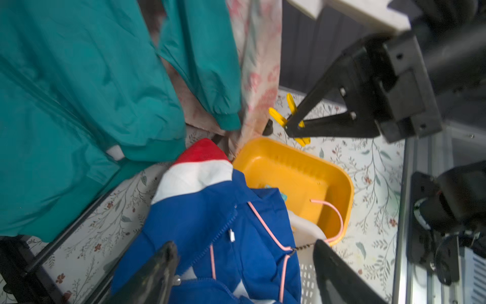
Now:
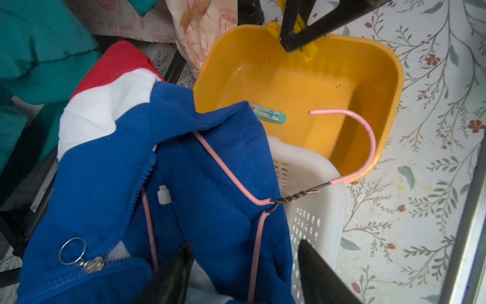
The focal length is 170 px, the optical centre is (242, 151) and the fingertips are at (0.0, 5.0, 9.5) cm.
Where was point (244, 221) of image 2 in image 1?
[272, 260]
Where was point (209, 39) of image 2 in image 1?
[245, 140]
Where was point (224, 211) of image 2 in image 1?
[262, 251]
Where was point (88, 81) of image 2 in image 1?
[186, 157]
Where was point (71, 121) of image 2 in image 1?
[173, 180]
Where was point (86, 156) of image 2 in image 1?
[180, 204]
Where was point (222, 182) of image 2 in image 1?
[261, 233]
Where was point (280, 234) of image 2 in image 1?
[294, 272]
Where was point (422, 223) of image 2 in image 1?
[373, 284]
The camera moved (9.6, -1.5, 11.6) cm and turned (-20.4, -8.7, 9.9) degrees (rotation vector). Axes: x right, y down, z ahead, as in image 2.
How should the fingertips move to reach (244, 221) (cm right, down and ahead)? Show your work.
In image 1: (272, 260)
Lens distortion: small
Corrected for the turn = (272, 260) rotated by (20.4, 8.7, -9.9) degrees = (305, 183)
Parallax in x = 305 - 244 = 61 px
Pixels from centre = 305 - 242 = 63 px
Depth = (focal length × move right - pixels from centre × move ahead) / parallax = (170 × 9.6 - 63 × 11.6) / 61 = (1632 - 730.8) / 61 = 901.2 / 61 = 14.8 cm
Right of the camera ≈ 0.1 cm
Down from the camera ≈ 5.6 cm
From the fingertips = (right, down, depth) - fingertips = (0.1, 5.6, 14.8) - (0.0, 5.0, 9.5) = (0.1, 0.6, 5.3) cm
If I closed now, would that point be between the fingertips? no
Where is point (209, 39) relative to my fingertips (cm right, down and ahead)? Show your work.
In image 1: (245, 140)
Lens distortion: small
Corrected for the turn = (245, 140) rotated by (20.4, 8.7, -9.9) degrees = (265, 72)
Parallax in x = 265 - 209 = 56 px
Pixels from centre = 265 - 242 = 23 px
Depth = (focal length × move right - pixels from centre × move ahead) / parallax = (170 × 9.6 - 23 × 11.6) / 56 = (1632 - 266.8) / 56 = 1365.2 / 56 = 24.4 cm
Right of the camera ≈ -4.8 cm
Down from the camera ≈ -15.2 cm
From the fingertips = (right, down, depth) - fingertips = (-4.8, -15.2, 24.4) - (0.0, 5.0, 9.5) = (-4.8, -20.2, 14.9) cm
If I closed now, would that point be between the fingertips? no
